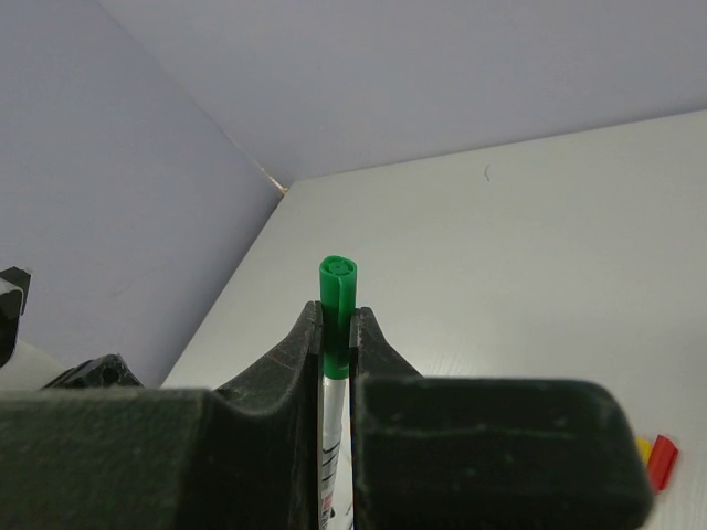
I want to know how far pixel (203, 303) is from pixel (407, 319). Give it in metres. 0.500 m
nearer the camera? pixel (215, 124) or pixel (407, 319) pixel (407, 319)
Depth check: is pixel (336, 46) in front of pixel (203, 303) from the camera's point of view? (Y/N) Y
Quick one: depth of pixel (70, 299)? Give it in metres. 0.703 m
Need the closer of pixel (652, 290) and pixel (328, 181) to the camera. pixel (652, 290)
If I drew a straight line from pixel (336, 46) to pixel (70, 299), how long would it be? Give it in metres. 0.582 m
